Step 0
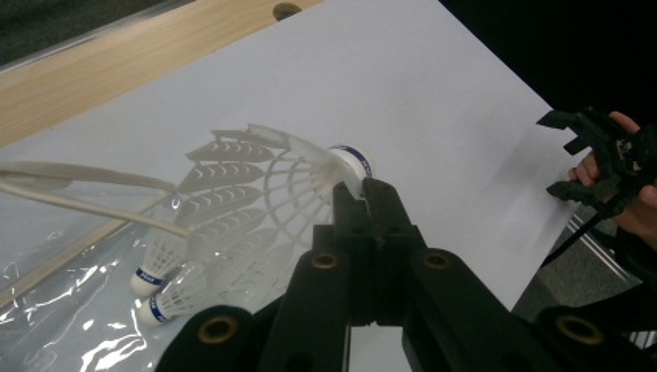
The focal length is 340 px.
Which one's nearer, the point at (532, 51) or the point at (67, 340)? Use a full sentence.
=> From the camera's viewpoint, the closer of the point at (532, 51) and the point at (67, 340) is the point at (67, 340).
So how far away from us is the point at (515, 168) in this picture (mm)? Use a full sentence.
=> The camera is separated from the point at (515, 168) by 500 mm.
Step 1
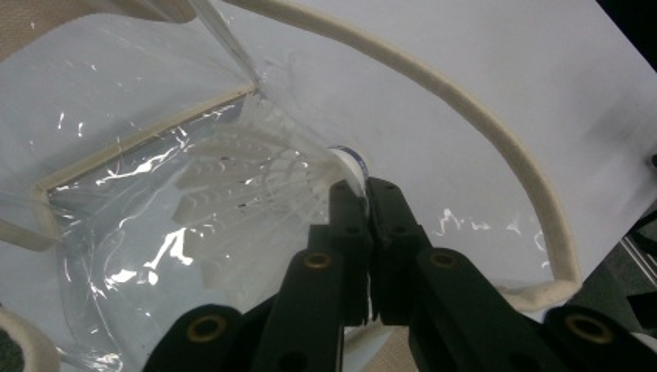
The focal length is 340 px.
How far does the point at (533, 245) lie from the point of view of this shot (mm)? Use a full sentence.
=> The estimated depth of the point at (533, 245) from the camera is 374 mm.
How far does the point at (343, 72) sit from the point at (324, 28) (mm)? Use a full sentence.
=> The 3D distance between the point at (324, 28) and the point at (343, 72) comes to 244 mm.
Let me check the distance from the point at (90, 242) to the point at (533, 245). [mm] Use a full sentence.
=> Measured in 3D, the distance from the point at (90, 242) to the point at (533, 245) is 433 mm.
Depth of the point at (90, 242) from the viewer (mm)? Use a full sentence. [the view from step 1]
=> The camera is separated from the point at (90, 242) by 263 mm.
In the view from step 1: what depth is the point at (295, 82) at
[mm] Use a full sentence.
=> Along the camera's viewing axis, the point at (295, 82) is 347 mm out.
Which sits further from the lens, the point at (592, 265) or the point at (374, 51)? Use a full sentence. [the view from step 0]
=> Of the pair the point at (374, 51) and the point at (592, 265), the one farther out is the point at (592, 265).
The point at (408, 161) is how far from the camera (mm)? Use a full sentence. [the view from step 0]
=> The distance between the lens and the point at (408, 161) is 454 mm.
